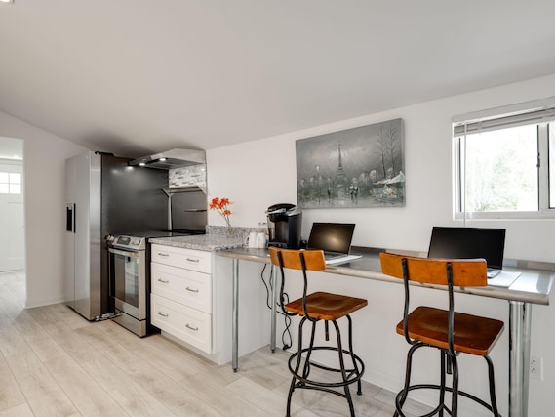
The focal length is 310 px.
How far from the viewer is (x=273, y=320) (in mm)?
2729

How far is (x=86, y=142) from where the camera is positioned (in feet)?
14.0

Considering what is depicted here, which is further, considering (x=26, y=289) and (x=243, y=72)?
(x=26, y=289)

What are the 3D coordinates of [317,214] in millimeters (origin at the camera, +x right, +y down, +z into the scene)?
(326, 47, 2536)

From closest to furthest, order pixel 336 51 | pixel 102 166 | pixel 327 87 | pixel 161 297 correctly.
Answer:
pixel 336 51, pixel 327 87, pixel 161 297, pixel 102 166

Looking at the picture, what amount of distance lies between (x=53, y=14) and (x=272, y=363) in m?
2.85

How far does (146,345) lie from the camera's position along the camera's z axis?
2.83 m

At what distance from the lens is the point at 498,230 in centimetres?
160

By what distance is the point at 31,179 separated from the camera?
4.02m

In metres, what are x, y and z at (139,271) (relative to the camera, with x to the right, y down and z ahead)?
(-1.32, 0.61, 3.03)

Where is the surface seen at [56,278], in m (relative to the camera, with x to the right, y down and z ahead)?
(-2.95, 0.94, 4.21)

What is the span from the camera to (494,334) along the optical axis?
1347 mm

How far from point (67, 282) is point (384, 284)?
156 inches

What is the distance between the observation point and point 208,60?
2058 millimetres

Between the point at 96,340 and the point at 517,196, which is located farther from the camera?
the point at 96,340

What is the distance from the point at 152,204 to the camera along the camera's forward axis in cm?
397

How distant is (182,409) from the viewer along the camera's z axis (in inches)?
74.7

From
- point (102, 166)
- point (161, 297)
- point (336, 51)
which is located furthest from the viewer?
point (102, 166)

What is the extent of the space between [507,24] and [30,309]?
17.1ft

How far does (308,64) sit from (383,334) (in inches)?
71.1

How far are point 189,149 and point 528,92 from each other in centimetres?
297

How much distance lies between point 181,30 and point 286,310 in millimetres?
1765

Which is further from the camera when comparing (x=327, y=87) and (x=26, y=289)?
(x=26, y=289)
